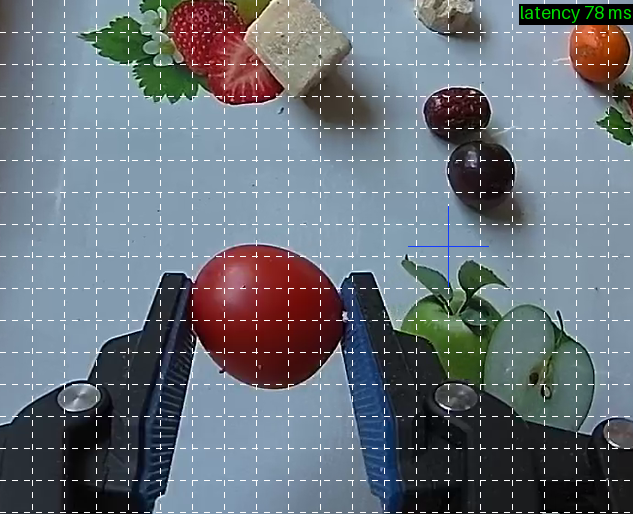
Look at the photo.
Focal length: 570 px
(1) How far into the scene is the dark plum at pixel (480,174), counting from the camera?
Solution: 0.216m or so.
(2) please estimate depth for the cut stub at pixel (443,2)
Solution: Roughly 0.251m from the viewpoint.
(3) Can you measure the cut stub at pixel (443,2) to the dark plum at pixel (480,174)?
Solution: They're about 0.097m apart.
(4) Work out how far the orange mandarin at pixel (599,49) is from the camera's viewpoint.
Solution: Depth: 0.261m.
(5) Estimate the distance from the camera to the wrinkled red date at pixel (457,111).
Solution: Approximately 0.228m.
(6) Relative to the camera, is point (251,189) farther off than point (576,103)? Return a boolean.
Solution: False
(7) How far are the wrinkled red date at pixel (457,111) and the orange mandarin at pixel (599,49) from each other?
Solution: Straight line: 0.109m.
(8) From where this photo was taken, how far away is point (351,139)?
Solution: Approximately 0.227m.
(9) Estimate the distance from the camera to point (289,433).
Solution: I'd estimate 0.182m.
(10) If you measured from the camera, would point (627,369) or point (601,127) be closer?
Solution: The nearer one is point (627,369).
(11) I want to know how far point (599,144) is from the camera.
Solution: Somewhere near 0.267m.
